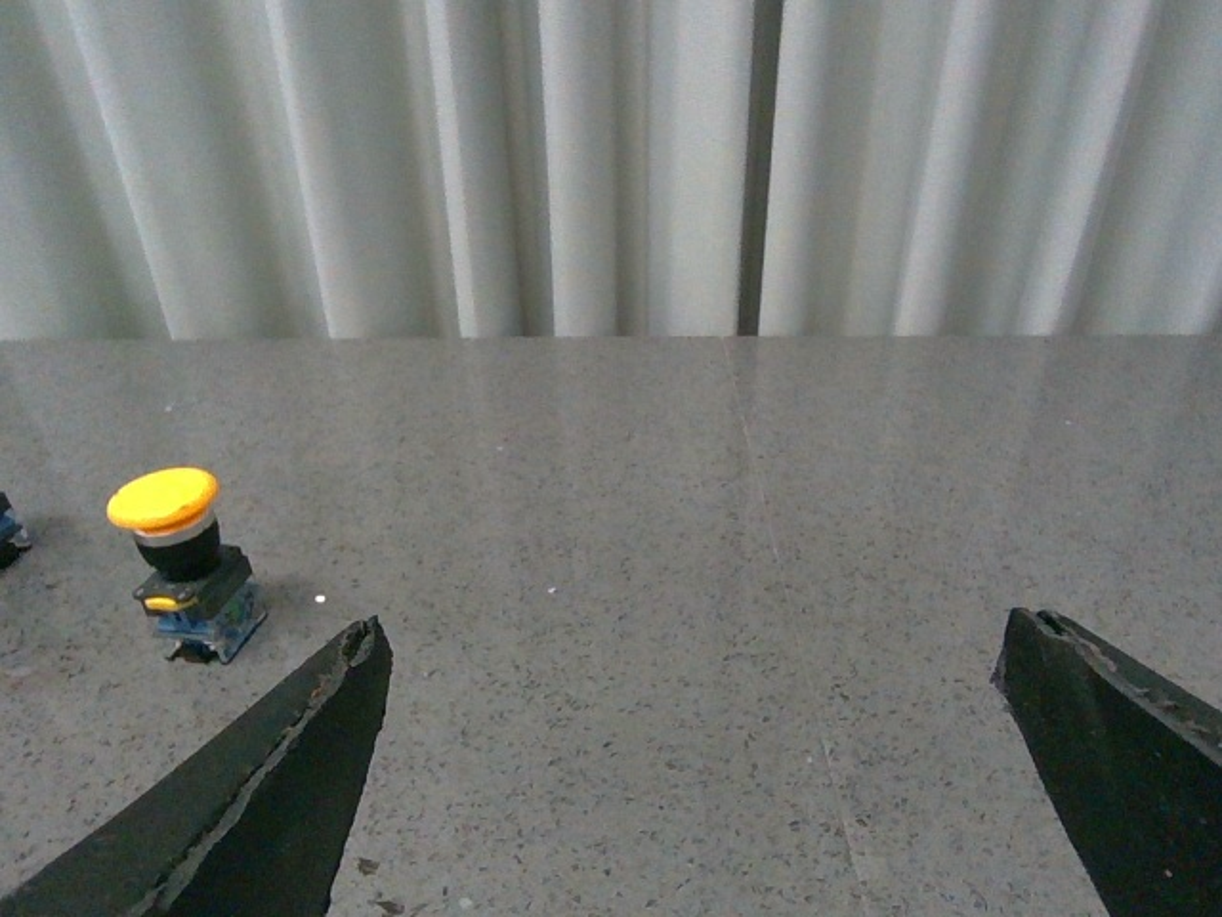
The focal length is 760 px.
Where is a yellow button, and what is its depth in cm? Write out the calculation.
Position in the image: (163, 501)
Opposite edges: (109, 500), (210, 500)
Span in the image = 210 − 109 = 101 px
Real span ≈ 3.7 cm
Depth = focal length × real span / span in the image = 760 × 3.7 / 101 = 27.8 cm
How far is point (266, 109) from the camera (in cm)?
61.1
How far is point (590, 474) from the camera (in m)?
0.45
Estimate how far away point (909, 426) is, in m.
0.50
